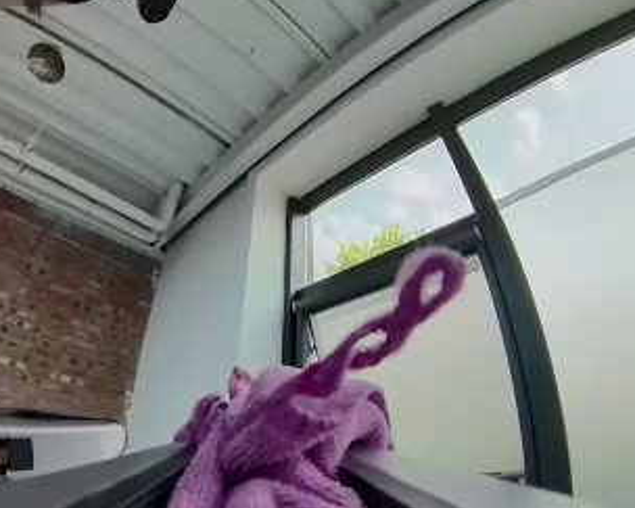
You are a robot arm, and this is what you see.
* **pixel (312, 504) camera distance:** 2.7 inches.
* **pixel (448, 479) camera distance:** 2.7 inches.
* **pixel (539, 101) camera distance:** 45.1 inches.
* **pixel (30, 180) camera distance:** 55.5 inches.
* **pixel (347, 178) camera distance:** 67.3 inches.
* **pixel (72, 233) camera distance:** 69.8 inches.
